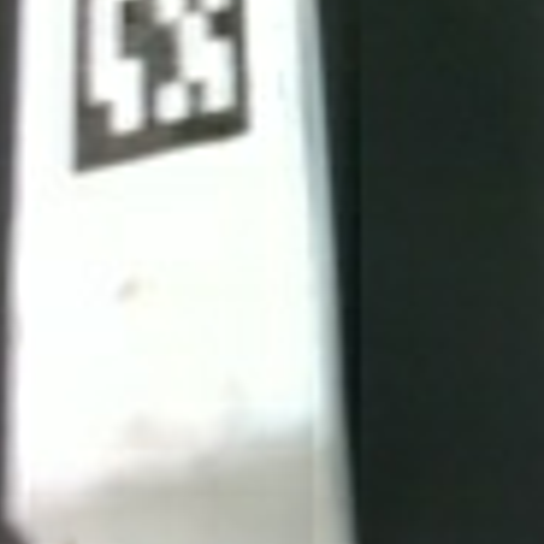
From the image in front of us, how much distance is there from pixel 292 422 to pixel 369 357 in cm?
3.2

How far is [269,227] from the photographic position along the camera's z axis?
0.097m

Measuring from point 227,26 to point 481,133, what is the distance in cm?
4.2

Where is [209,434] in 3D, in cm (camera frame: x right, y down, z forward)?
(-0.6, 0.9, 9.4)

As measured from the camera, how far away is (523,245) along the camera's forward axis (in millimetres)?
123

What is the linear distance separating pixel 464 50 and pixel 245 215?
1.88 inches

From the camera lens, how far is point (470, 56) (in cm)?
13.2

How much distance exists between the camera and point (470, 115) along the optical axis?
0.130 metres

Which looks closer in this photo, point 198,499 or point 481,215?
point 198,499

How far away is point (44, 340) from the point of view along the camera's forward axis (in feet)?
0.326

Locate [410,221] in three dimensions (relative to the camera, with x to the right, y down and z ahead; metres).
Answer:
(0.019, -0.004, 0.127)

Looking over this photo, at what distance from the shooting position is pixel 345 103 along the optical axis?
13.4 cm

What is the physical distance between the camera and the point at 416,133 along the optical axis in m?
0.130

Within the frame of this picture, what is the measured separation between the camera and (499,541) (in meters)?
0.114

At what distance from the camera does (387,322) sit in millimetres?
124

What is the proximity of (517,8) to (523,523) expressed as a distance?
0.044m

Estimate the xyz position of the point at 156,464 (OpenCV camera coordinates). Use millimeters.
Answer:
(-11, 10, 94)

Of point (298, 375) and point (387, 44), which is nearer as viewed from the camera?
point (298, 375)

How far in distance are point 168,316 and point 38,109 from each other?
0.070 ft

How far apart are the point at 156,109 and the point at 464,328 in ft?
0.145

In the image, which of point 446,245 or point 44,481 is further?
point 446,245
